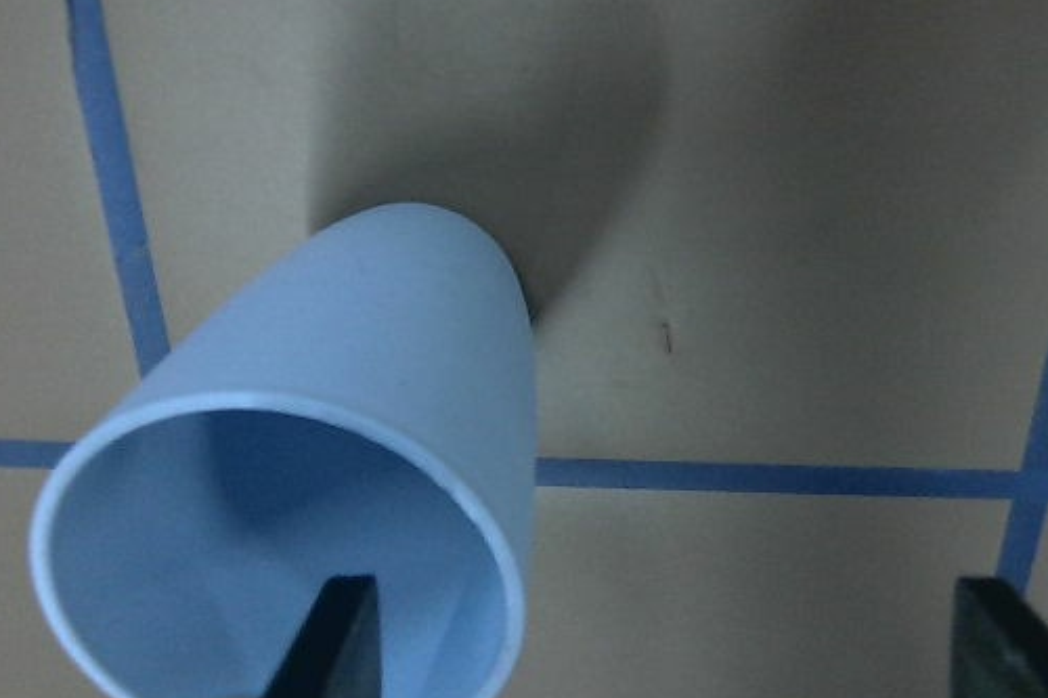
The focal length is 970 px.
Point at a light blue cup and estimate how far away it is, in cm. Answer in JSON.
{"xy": [342, 424], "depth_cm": 13.8}
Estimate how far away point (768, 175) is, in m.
0.218
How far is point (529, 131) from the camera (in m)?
0.216
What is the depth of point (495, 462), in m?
0.152
